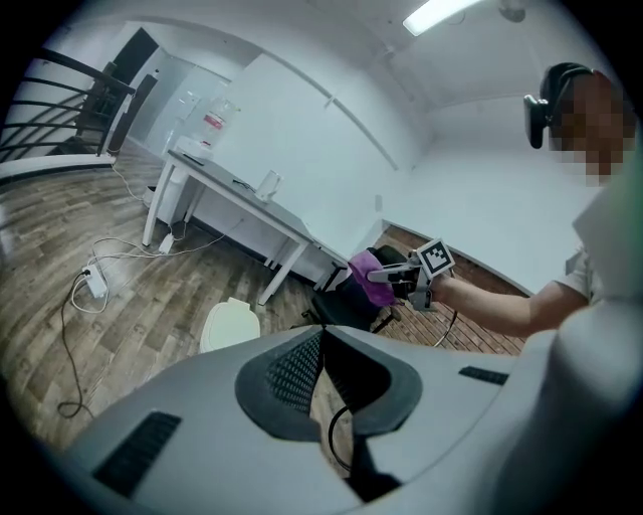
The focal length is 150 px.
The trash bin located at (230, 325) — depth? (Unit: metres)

The estimated depth of the trash bin located at (230, 325) from the camera is 0.498 metres.

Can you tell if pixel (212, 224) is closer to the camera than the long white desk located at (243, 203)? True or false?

False.

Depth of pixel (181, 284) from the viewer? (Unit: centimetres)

Relative to the camera, pixel (181, 284) sits at a depth of 83.7 centimetres.

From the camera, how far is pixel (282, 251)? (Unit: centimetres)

Pixel (282, 251) sits 187.2 centimetres from the camera.

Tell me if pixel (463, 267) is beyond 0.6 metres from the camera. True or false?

True.

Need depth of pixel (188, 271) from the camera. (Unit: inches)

The camera is separated from pixel (188, 271) by 38.2 inches.

